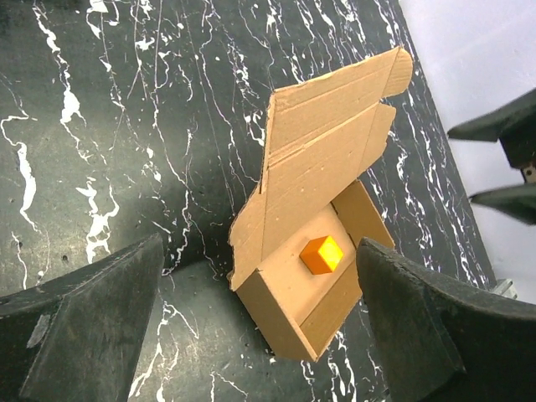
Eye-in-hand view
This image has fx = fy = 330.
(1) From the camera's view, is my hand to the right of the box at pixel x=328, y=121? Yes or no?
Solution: no
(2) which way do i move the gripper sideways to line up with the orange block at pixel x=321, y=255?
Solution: right
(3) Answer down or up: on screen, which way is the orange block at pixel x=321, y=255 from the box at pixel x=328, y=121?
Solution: down
